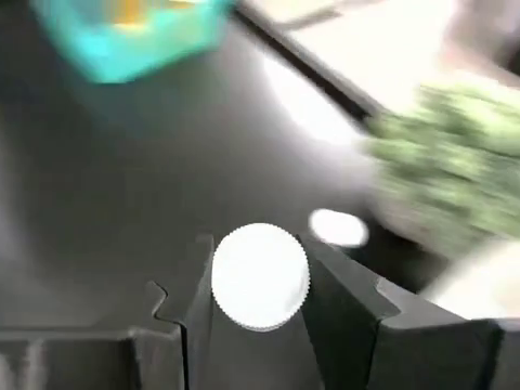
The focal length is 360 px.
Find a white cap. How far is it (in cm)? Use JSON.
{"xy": [259, 283], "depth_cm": 8.8}
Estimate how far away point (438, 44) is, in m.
2.030
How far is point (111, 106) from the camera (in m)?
0.398
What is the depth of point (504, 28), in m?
2.213
